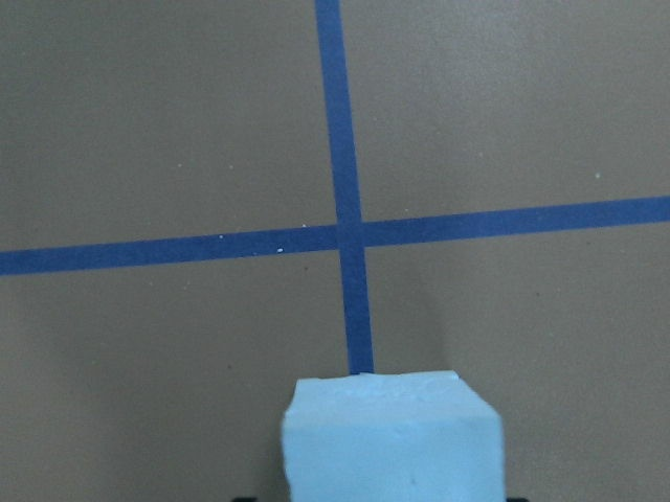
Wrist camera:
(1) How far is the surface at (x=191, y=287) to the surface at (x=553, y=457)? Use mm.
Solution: 158 mm
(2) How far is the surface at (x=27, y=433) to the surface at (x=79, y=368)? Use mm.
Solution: 33 mm
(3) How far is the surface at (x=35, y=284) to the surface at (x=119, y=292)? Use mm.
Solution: 35 mm
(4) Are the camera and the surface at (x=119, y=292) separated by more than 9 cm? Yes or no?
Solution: yes
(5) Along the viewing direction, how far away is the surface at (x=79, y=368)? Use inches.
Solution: 8 in
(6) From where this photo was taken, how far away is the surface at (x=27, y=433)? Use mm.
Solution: 193 mm
